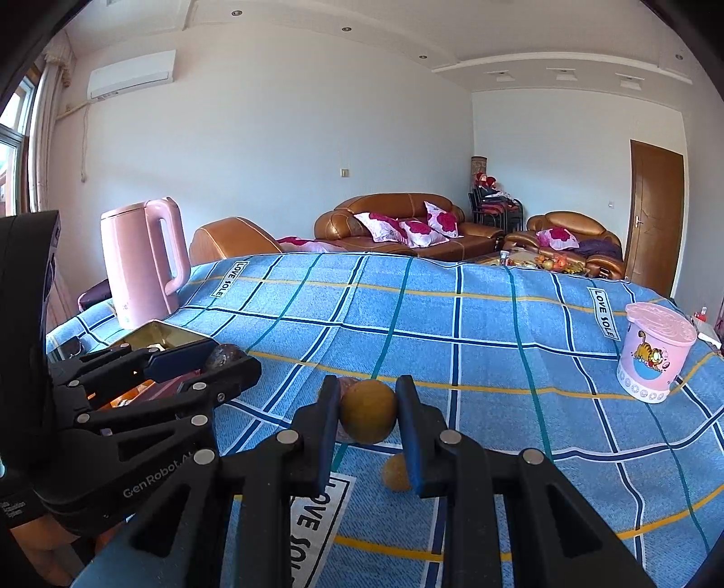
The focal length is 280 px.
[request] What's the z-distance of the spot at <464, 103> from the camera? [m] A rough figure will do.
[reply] 3.31 m.
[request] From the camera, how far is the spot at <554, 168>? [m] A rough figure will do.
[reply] 2.84 m.
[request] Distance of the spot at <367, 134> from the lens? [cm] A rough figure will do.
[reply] 261 cm.
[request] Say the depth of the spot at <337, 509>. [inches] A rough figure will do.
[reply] 6 in.
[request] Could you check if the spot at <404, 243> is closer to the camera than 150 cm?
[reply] No.
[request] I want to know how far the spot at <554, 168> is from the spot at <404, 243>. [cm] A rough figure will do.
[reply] 276 cm.
